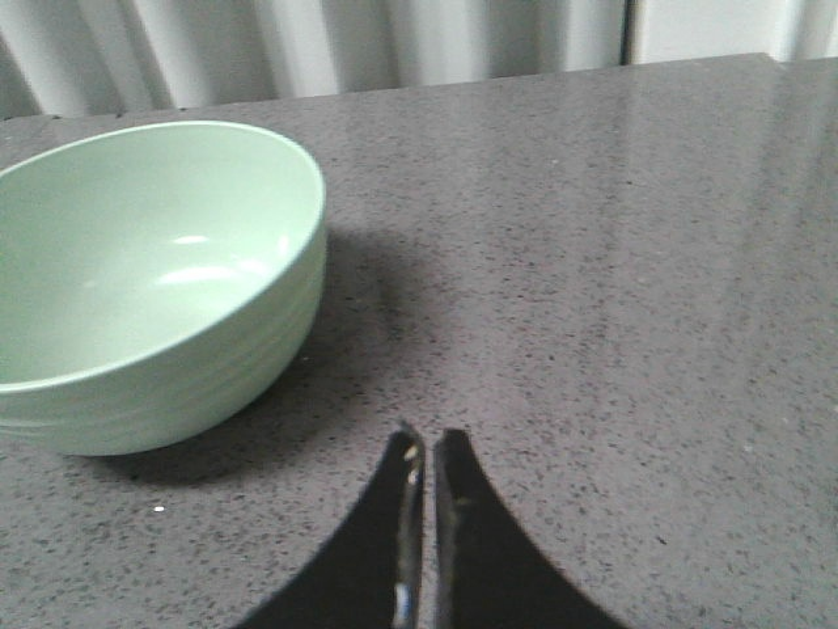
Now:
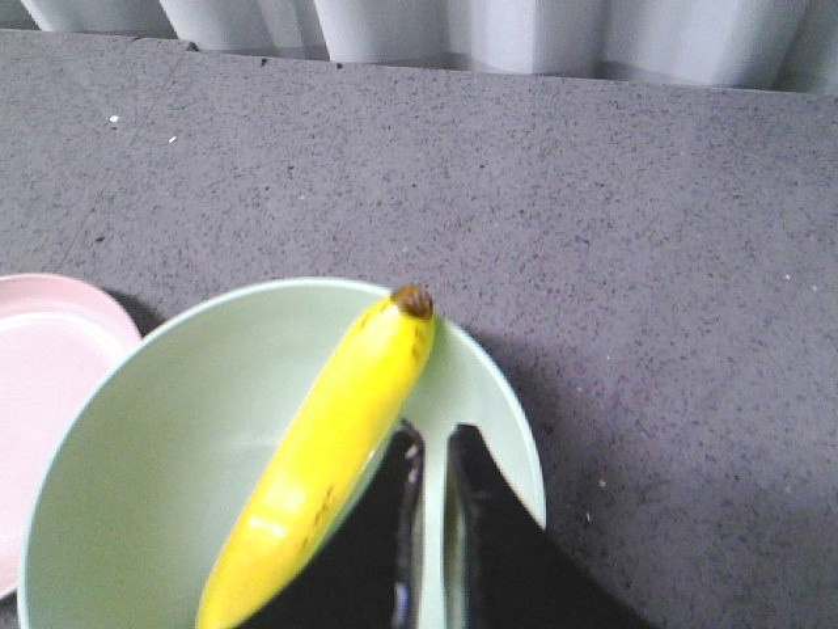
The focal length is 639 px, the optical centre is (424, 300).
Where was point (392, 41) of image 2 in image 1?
[225, 84]
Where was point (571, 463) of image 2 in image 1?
[384, 275]
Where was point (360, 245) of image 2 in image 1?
hidden
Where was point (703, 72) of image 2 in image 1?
[462, 65]
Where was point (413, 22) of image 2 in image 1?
[239, 66]
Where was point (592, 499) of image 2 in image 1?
[402, 291]
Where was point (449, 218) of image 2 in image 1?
hidden
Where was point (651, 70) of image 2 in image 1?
[427, 74]
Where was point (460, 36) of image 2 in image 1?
[279, 69]
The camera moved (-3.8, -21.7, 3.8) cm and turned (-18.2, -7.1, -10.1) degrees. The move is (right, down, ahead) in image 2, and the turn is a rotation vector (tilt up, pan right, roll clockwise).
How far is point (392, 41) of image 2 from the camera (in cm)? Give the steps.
In image 1: (225, 84)
Lens distortion: small
With the camera's turn undone = (225, 84) rotated by (18.2, 7.1, 10.1) degrees = (347, -199)
Parallax in y = -199 - 41 = -240 px
Pixels from centre = -199 - 300 = -499 px
Depth = (focal length * move down - pixels from centre * move ahead) / parallax = (639 * (-21.7) - (-499) * 3.8) / (-240) = (-13866.3 - (-1896.2)) / (-240) = -11970.1 / (-240) = 49.9 cm
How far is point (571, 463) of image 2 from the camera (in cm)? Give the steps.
In image 1: (384, 275)
Lens distortion: small
With the camera's turn undone = (384, 275) rotated by (18.2, 7.1, 10.1) degrees = (488, 63)
Parallax in y = 63 - 463 = -400 px
Pixels from centre = 63 - 300 = -237 px
Depth = (focal length * move down - pixels from centre * move ahead) / parallax = (639 * (-21.7) - (-237) * 3.8) / (-400) = (-13866.3 - (-900.6)) / (-400) = -12965.7 / (-400) = 32.4 cm
